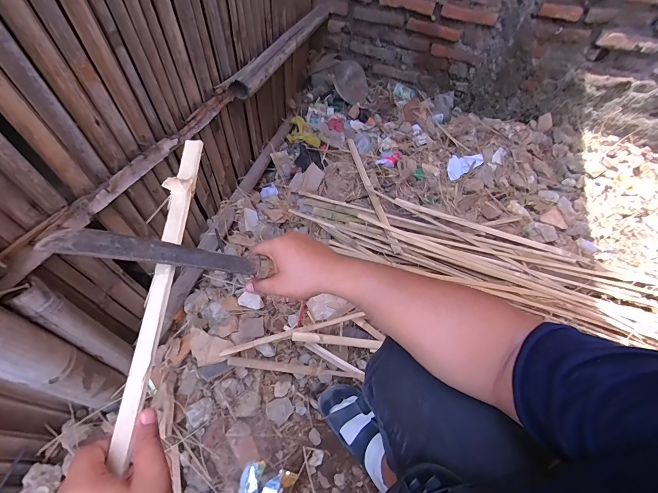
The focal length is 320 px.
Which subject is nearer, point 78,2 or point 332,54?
point 78,2

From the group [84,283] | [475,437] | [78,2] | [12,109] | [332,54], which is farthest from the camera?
[332,54]

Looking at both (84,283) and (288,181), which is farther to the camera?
(288,181)

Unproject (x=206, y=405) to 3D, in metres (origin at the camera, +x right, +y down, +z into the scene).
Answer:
(-0.259, 0.335, 0.666)

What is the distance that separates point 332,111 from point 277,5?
1.409 ft

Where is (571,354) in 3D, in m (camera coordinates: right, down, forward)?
(0.217, 0.097, 0.284)

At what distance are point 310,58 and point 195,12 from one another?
0.798 m

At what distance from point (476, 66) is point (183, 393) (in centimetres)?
151.9

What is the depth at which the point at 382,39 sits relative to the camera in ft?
4.397

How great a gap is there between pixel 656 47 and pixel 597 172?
52.8 centimetres

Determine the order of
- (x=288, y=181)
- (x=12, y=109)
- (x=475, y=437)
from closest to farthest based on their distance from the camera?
(x=475, y=437)
(x=12, y=109)
(x=288, y=181)

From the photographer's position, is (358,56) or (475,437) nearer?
(475,437)

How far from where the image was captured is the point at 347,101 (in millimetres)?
1304

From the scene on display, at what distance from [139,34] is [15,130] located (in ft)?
0.880

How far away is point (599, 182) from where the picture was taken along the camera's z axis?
3.861 feet

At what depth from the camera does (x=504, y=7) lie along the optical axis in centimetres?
114.7

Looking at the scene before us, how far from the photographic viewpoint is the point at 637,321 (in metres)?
0.863

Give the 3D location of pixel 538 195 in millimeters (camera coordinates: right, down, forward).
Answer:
(755, -184, 1140)

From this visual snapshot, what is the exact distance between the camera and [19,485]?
56.6 centimetres

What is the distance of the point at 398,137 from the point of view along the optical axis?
1253 millimetres

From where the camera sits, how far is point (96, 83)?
1.700 feet

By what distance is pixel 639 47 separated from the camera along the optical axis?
1.228 m

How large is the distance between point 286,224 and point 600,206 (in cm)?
110.8
